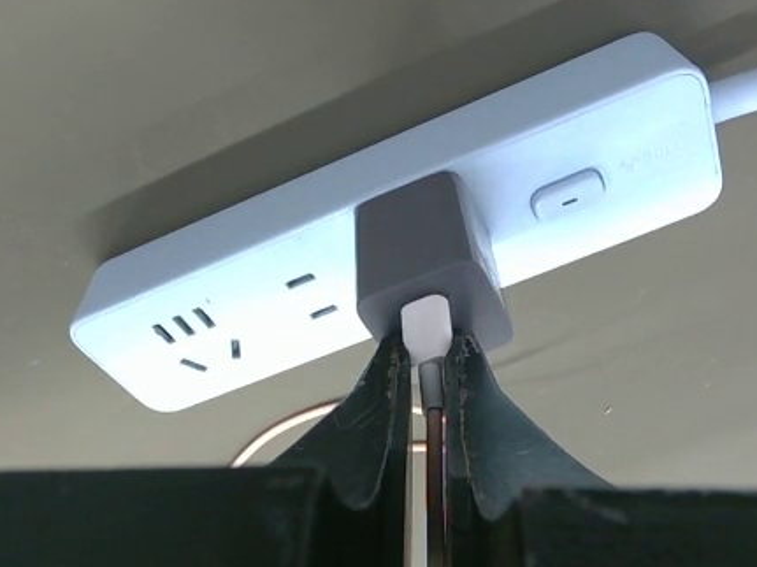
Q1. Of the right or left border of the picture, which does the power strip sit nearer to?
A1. Right.

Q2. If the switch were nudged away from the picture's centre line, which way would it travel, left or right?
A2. Right.

